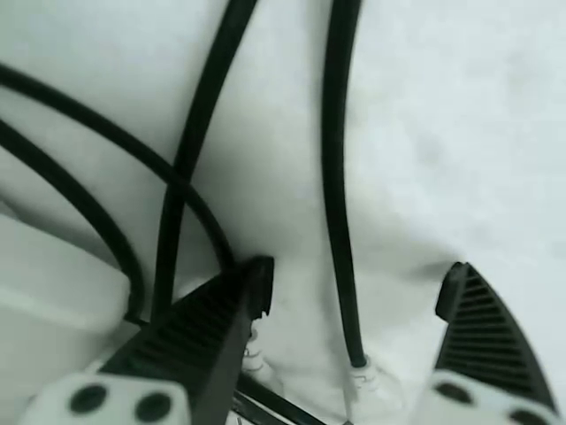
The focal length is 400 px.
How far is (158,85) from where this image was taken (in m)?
0.093

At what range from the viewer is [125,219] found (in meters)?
0.118

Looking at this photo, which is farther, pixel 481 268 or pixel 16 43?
pixel 481 268

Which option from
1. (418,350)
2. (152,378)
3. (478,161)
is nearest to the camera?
(152,378)

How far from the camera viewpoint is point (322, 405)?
0.595ft

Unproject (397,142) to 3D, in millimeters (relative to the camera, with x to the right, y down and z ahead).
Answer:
(27, -18, 100)

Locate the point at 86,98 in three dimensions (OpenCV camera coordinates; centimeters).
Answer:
(-4.8, -2.7, 9.5)

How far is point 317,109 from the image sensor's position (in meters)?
0.096

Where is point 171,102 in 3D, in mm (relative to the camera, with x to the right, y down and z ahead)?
(-29, -26, 95)

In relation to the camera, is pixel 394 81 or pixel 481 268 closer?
pixel 394 81

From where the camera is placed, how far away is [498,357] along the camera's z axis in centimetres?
8.4

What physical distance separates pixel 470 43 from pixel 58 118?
9.7cm

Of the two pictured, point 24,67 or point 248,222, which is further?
point 248,222

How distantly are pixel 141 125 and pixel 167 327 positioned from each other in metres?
0.049

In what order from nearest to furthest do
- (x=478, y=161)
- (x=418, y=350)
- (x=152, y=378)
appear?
1. (x=152, y=378)
2. (x=478, y=161)
3. (x=418, y=350)

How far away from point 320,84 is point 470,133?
1.53 inches

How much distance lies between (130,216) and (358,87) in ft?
0.243

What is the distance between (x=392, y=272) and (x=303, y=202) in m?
0.040

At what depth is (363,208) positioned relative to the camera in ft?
0.368

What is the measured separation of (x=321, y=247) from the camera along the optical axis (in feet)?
0.404

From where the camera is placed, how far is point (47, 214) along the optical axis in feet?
0.381

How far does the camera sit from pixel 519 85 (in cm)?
9.1

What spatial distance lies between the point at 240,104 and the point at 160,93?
0.74 inches
